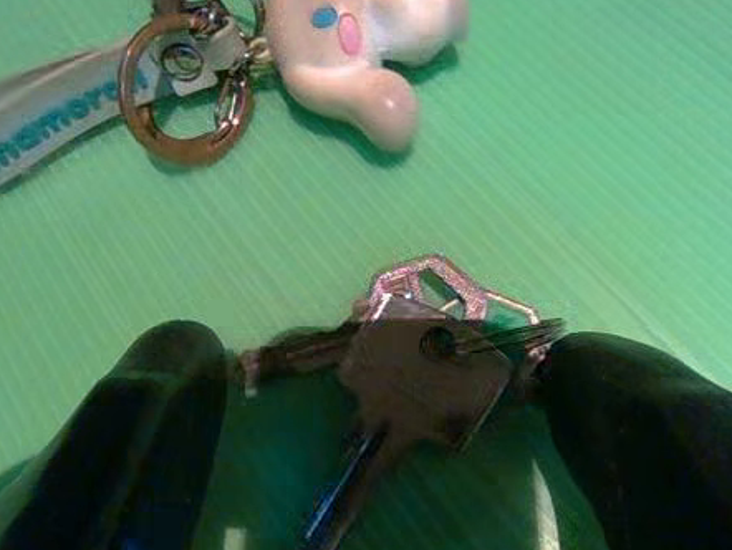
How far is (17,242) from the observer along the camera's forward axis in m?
0.15

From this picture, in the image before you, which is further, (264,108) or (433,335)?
(264,108)

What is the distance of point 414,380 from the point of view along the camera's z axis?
0.11 meters

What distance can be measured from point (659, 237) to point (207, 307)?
8.8 cm

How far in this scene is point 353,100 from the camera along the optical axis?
129 millimetres

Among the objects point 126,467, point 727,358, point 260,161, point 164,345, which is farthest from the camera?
point 260,161

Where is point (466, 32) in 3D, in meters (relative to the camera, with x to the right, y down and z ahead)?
(0.020, -0.049, 0.138)

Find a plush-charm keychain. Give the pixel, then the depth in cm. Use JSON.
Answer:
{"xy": [305, 33], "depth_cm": 12.9}

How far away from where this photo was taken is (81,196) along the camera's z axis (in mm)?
148

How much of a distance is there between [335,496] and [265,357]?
0.094 feet

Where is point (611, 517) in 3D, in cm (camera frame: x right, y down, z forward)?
(3.0, 3.0, 8.3)

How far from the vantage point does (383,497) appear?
111mm

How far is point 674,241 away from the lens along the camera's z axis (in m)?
0.13

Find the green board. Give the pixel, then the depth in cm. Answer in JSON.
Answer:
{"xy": [603, 151], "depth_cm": 13.7}

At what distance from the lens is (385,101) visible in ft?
0.41

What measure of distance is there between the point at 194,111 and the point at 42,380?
0.07 meters

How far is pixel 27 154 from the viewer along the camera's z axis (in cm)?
14.4

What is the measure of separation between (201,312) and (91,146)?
5.0 cm

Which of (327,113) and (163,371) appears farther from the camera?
(327,113)
